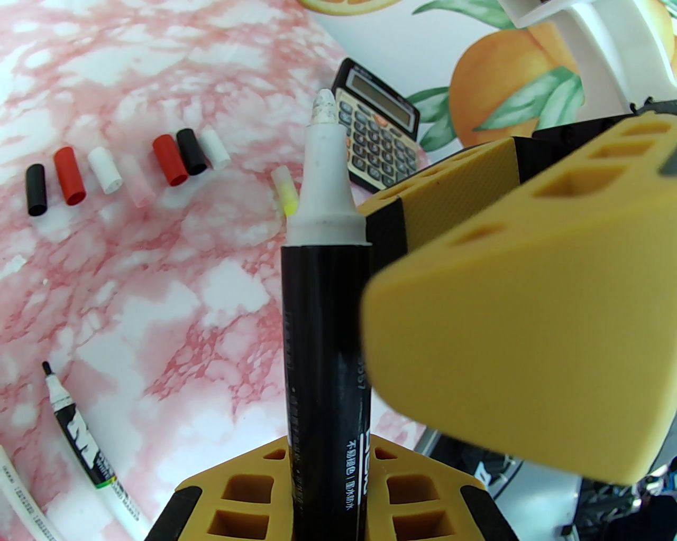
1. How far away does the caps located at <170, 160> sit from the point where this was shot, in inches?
8.8 inches
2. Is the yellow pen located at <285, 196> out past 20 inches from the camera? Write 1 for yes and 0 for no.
0
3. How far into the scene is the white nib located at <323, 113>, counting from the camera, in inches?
2.4 inches
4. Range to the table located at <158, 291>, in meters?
0.200 meters
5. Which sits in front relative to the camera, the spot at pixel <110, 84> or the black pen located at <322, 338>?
The black pen located at <322, 338>
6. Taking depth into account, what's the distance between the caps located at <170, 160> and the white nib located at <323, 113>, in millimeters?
202 millimeters
